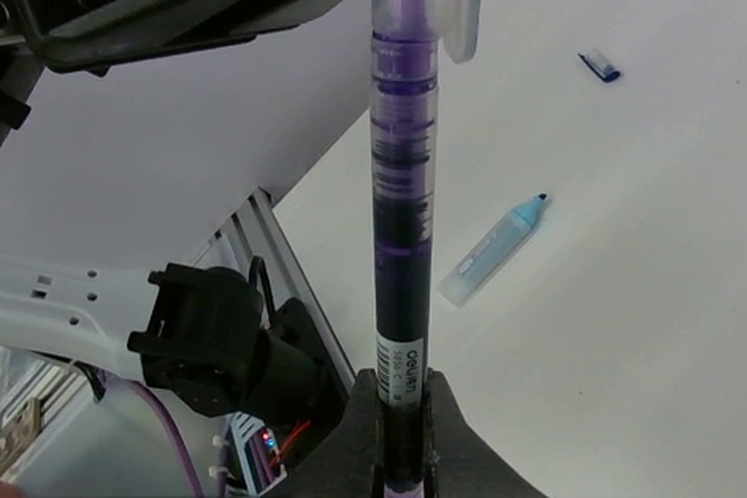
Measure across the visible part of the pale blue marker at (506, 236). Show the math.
Actual span ≈ 10.4 cm
Opposite edges: (446, 299), (547, 195)
Apparent span = sqrt((547 - 446)^2 + (299 - 195)^2) = 145 px
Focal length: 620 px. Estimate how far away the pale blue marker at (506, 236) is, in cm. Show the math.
Distance = focal length * actual span / apparent span = 620 * 10.4 / 145 = 44.5 cm
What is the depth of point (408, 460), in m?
0.12
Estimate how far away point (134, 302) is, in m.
0.39
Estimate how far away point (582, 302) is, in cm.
39.4
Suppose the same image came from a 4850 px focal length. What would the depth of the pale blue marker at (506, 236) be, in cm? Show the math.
Distance = focal length * actual span / apparent span = 4850 * 10.4 / 145 = 347.9 cm
